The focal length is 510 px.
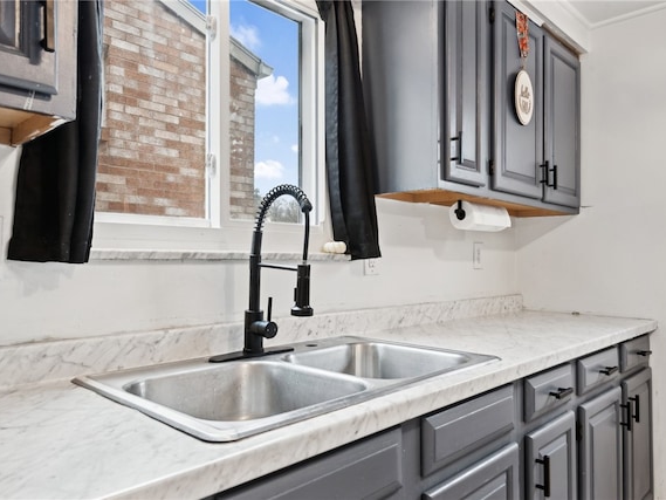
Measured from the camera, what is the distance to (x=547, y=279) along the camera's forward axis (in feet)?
8.81

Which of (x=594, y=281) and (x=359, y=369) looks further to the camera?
(x=594, y=281)

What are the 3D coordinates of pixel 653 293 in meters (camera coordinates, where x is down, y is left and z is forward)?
(0.20, -1.49, 2.33)

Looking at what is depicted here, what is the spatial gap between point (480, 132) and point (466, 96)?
0.15 meters

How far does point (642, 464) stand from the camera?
2183mm

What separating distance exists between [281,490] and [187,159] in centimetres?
108

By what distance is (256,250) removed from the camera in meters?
1.41

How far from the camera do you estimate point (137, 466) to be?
672mm

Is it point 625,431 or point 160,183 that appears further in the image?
point 625,431

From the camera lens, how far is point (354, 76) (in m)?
1.81

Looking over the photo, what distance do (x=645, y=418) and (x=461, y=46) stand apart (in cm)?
180

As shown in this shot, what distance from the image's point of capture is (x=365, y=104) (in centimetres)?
195

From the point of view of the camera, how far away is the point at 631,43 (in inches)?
95.5

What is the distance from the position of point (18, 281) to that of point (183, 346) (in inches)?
16.3

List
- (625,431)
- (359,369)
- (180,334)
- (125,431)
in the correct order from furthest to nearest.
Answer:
(625,431) → (359,369) → (180,334) → (125,431)

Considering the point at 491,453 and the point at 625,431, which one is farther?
the point at 625,431

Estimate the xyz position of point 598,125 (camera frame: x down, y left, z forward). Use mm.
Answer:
(-622, -1331, 2517)

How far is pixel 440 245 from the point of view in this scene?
2.27 m

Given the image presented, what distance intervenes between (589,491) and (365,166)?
1368mm

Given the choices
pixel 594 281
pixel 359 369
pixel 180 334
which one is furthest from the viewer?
pixel 594 281

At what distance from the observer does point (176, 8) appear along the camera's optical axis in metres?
1.60

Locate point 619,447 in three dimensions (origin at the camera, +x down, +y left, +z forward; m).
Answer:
(0.78, -1.14, 1.99)

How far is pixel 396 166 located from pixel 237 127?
581 mm
